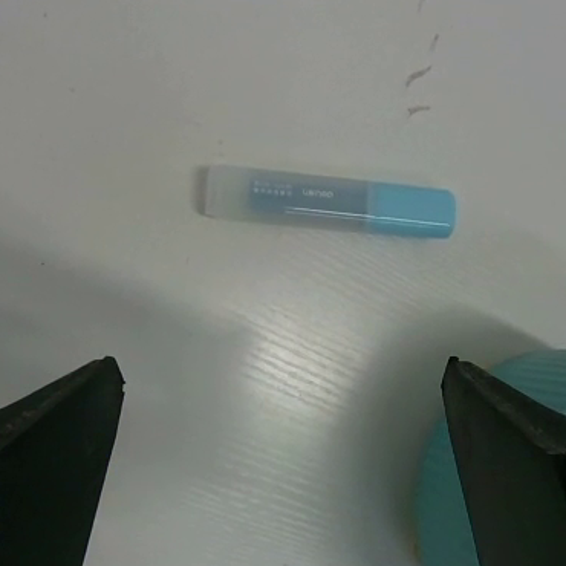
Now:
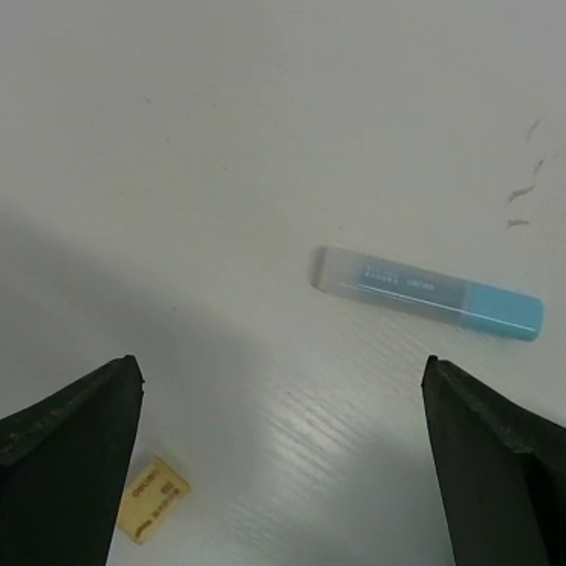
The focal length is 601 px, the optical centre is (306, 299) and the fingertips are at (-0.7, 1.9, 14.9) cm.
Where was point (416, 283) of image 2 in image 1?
[313, 193]
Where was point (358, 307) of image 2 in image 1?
[254, 229]
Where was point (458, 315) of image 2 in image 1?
[365, 221]
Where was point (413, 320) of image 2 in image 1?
[317, 234]
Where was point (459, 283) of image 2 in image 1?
[360, 185]
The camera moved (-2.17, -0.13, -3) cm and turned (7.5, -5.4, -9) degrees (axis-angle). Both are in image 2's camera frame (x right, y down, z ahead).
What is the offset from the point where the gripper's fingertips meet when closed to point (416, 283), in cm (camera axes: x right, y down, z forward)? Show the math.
In image 1: (313, 193)
Lens distortion: small
Without the rotation = (313, 193) rotated by (-7.5, 5.4, 9) degrees = (380, 279)
Shift in x = 380 - 416 = -36 px
Pixels from centre = 380 - 306 = 74 px
Depth = (focal length × move right - pixels from centre × move ahead) / shift = (601 × (-2.17) - 74 × (-3)) / (-36) = (-1304.17 - (-222)) / (-36) = -1082.17 / (-36) = 30.1 cm
Right of the camera = (x - centre x) × depth / focal length = (416 - 306) × 30.1 / 601 = 5.5 cm
Down from the camera = (y - centre y) × depth / focal length = (283 - 299) × 30.1 / 601 = -0.8 cm
From the fingertips = (right, down, depth) - fingertips = (5.5, -0.8, 30.1) - (-0.7, 1.9, 14.9) = (6.2, -2.7, 15.2) cm
Between the fingers? no
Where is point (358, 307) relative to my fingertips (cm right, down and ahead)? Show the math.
In image 1: (254, 229)
Lens distortion: small
Without the rotation = (254, 229) rotated by (-7.5, 5.4, 9) degrees = (316, 305)
Shift in x = 316 - 358 = -42 px
Pixels from centre = 316 - 306 = 10 px
Depth = (focal length × move right - pixels from centre × move ahead) / shift = (601 × (-2.17) - 10 × (-3)) / (-42) = (-1304.17 - (-30)) / (-42) = -1274.17 / (-42) = 30.3 cm
Right of the camera = (x - centre x) × depth / focal length = (358 - 306) × 30.3 / 601 = 2.6 cm
Down from the camera = (y - centre y) × depth / focal length = (307 - 299) × 30.3 / 601 = 0.4 cm
From the fingertips = (right, down, depth) - fingertips = (2.6, 0.4, 30.3) - (-0.7, 1.9, 14.9) = (3.3, -1.5, 15.4) cm
Between the fingers? no
